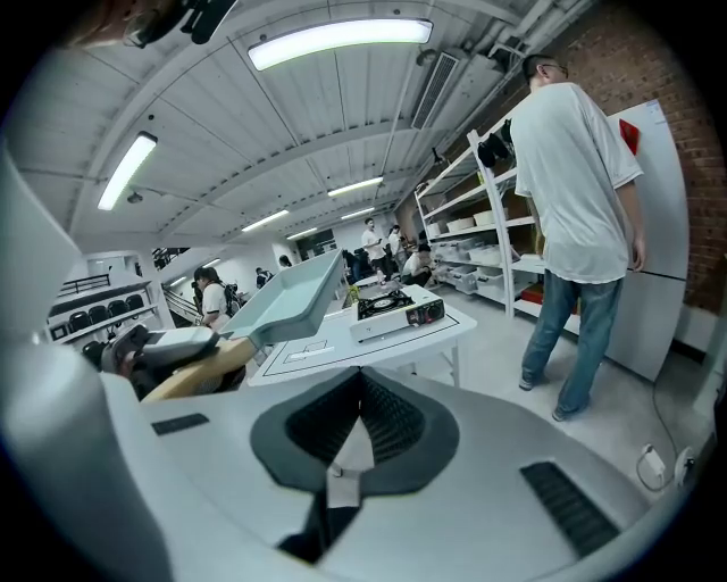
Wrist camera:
Q1. Tell me whether the stove at (393, 313) is closer to the camera than the point at (337, 210).
A1. yes

Q2. Please report the distance between the lens and the point at (395, 158). Tell me briefly.
A2. 11 ft, roughly.

Q3. Need depth of the point at (511, 293) from the camera. Tell me briefly.
A3. Somewhere near 5 ft.

Q4. what depth is the point at (456, 197) at
Tell me briefly.
A4. Roughly 9 ft from the viewpoint.

Q5. Range to the point at (315, 175)? Tell me briefly.
A5. 10 ft.

Q6. distance camera the point at (225, 232)
Tell me briefly.
A6. Roughly 13 ft from the viewpoint.

Q7. What is the direct line distance between the point at (511, 293) and the stove at (393, 313)? Tell me briefly.
A7. They're about 6 ft apart.

